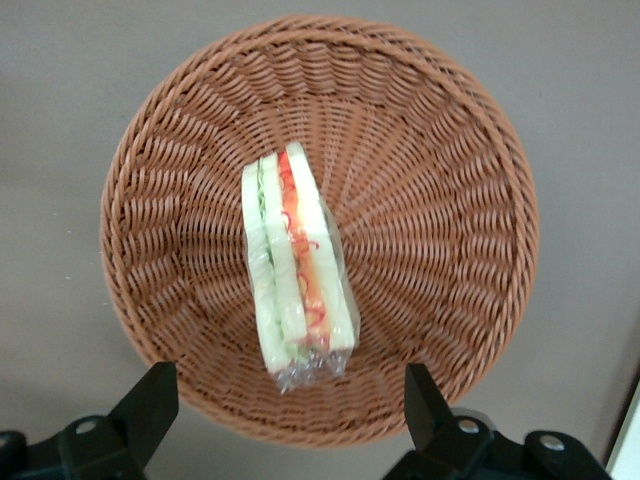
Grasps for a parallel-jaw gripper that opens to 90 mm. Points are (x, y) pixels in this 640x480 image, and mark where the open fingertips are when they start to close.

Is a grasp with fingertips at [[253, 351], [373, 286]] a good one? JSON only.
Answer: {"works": true}

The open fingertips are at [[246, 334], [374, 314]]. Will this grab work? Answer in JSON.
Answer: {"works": true}

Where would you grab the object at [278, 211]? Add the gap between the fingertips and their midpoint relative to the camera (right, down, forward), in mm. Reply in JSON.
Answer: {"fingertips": [[230, 301], [368, 272]], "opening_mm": 80, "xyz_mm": [-14, 24, 219]}

